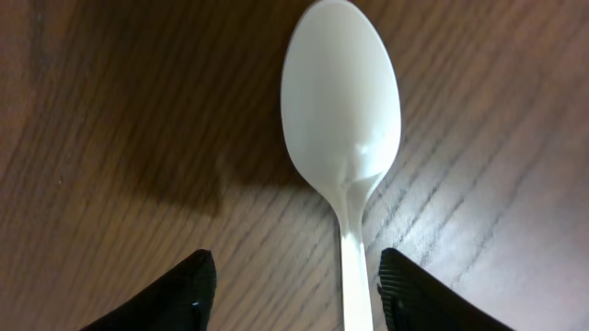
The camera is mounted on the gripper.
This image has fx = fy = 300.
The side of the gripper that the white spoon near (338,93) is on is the right.
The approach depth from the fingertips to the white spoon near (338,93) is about 2.4 cm.
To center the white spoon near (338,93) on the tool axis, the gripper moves 1.5 cm right and 5.2 cm up.
